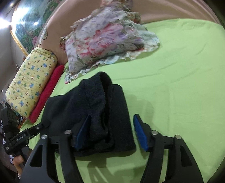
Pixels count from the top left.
Seen from the camera, the pants seen at (87, 101) lies at a depth of 11.2 centimeters.
The spot at pixel (74, 65) has a depth from the camera of 36.0 centimeters.
For the spot at pixel (107, 126) versus the spot at pixel (124, 82), closer to the camera is the spot at pixel (107, 126).
Looking through the camera, the spot at pixel (57, 138) is about 6.4 centimeters away.
Looking through the camera, the spot at pixel (71, 70) is about 39.1 centimeters away.
The spot at pixel (141, 58) appears at a camera distance of 21.8 centimeters.
